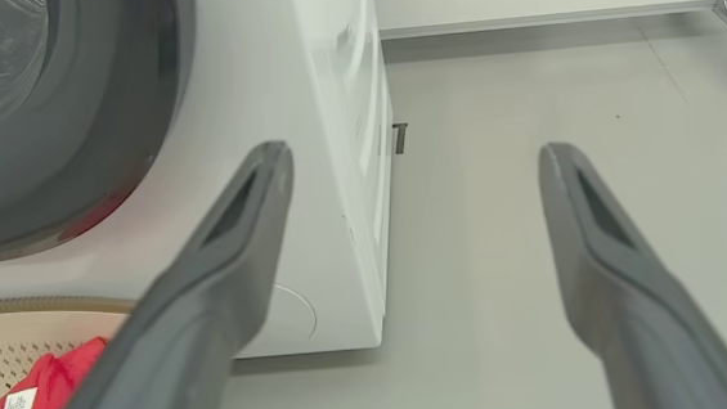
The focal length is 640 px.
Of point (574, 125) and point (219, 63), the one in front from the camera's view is point (219, 63).
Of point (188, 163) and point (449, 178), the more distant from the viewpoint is point (449, 178).
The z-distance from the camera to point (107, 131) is 41.5 centimeters.
